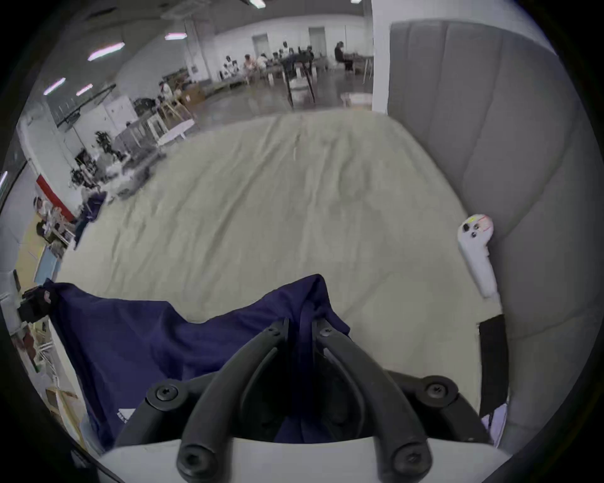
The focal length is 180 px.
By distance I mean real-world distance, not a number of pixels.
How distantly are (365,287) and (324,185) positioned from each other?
0.204 m

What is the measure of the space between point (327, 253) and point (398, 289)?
113 mm

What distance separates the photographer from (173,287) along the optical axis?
0.251 m

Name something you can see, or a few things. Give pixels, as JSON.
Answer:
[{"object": "navy cloth", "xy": [158, 339]}, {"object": "white controller", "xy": [476, 252]}]

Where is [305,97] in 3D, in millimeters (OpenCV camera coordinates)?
(52, -2102, 2039)

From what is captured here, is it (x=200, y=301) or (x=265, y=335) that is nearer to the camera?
(x=265, y=335)

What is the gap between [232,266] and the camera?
0.856ft

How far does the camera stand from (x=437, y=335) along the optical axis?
171mm

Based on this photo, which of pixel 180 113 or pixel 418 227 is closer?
pixel 418 227

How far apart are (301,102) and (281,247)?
9.011ft

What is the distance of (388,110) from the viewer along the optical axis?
51.2cm

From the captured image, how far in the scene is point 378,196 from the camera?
0.301 metres

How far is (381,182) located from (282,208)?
200 mm

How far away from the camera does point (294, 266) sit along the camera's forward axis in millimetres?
251

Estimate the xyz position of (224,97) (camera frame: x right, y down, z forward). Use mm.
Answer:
(-2245, -4180, 3741)

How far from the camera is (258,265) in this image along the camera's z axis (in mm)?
257

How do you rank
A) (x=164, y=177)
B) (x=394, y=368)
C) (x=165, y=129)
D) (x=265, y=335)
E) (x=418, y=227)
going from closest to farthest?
1. (x=265, y=335)
2. (x=394, y=368)
3. (x=418, y=227)
4. (x=164, y=177)
5. (x=165, y=129)

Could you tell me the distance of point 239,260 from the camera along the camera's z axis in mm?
265
